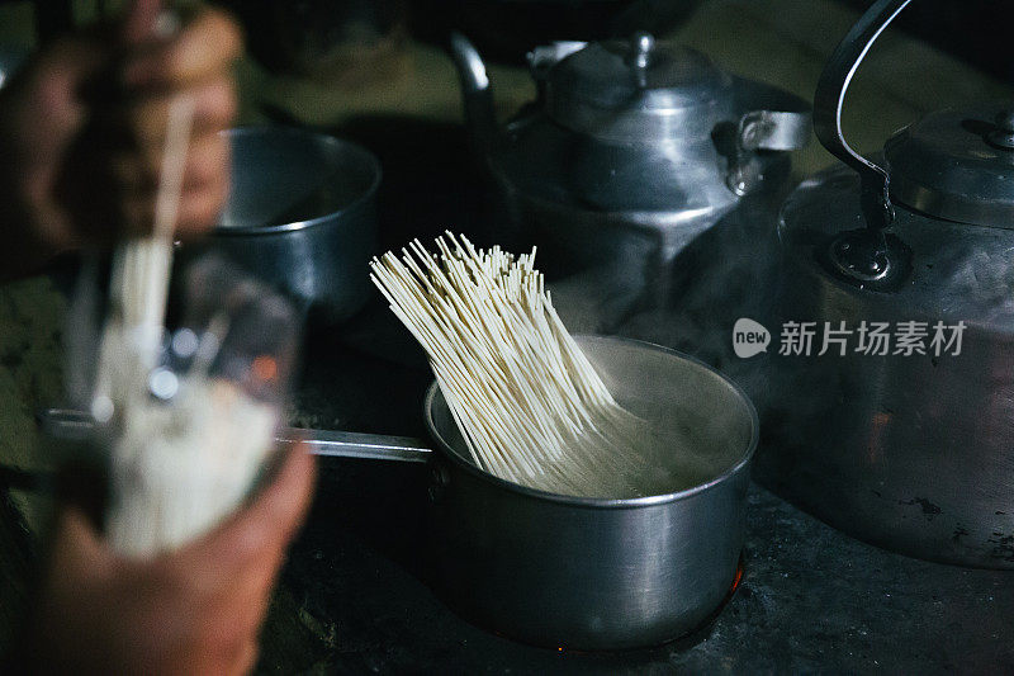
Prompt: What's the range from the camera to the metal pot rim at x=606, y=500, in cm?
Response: 76.6

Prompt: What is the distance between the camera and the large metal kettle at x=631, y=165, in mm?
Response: 1003

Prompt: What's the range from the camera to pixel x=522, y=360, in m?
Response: 0.865

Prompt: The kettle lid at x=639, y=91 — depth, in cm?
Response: 100.4

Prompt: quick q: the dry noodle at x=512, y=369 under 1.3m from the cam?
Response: Yes

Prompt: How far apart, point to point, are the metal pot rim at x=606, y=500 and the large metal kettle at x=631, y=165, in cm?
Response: 31.4

